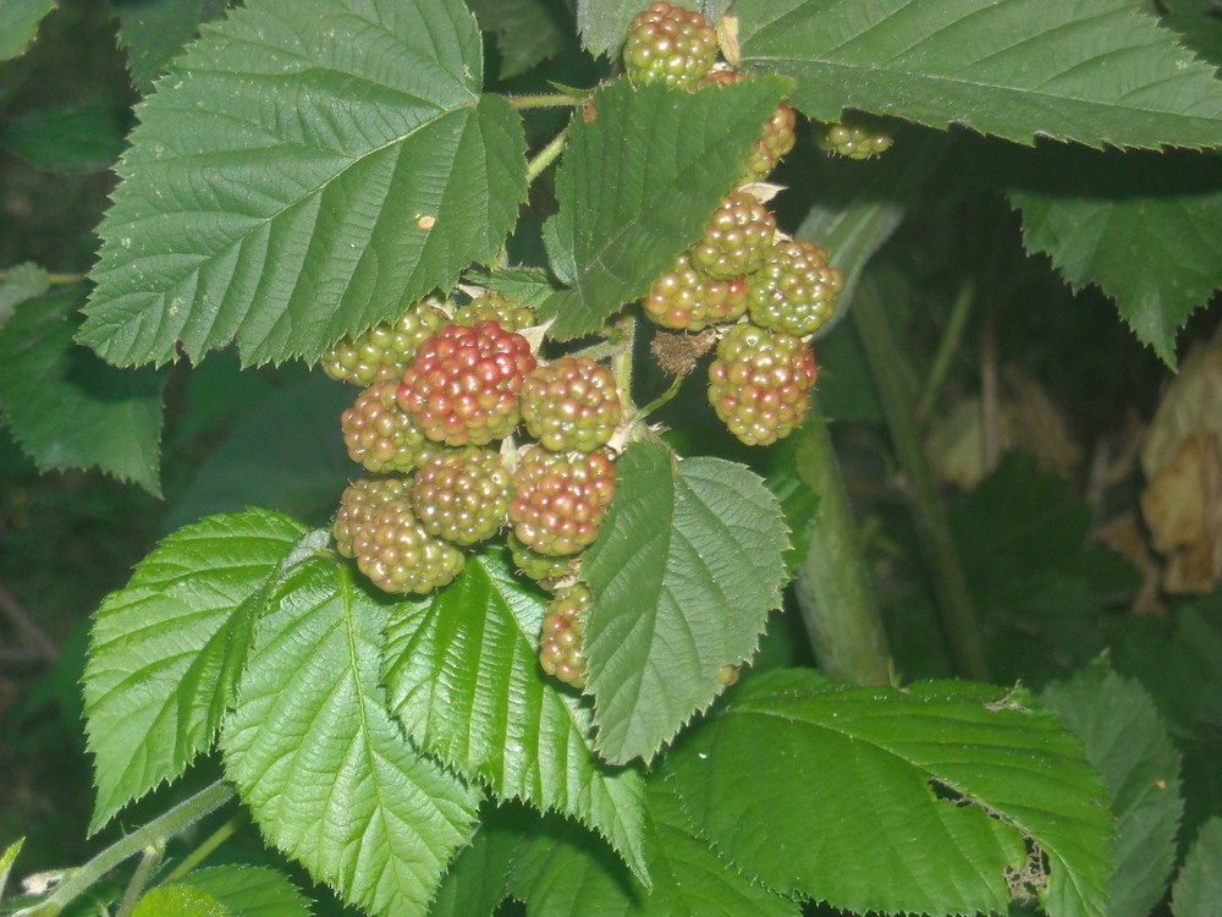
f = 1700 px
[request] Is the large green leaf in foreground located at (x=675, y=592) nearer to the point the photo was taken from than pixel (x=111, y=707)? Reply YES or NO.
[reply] YES
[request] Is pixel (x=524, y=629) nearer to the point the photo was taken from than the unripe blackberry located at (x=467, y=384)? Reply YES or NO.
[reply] NO
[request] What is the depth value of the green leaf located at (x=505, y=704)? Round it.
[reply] 29 cm
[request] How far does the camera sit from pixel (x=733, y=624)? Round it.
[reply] 26 cm
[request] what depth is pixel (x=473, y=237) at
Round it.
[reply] 27 cm
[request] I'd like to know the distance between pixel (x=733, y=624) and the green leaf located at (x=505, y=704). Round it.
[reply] 5 cm
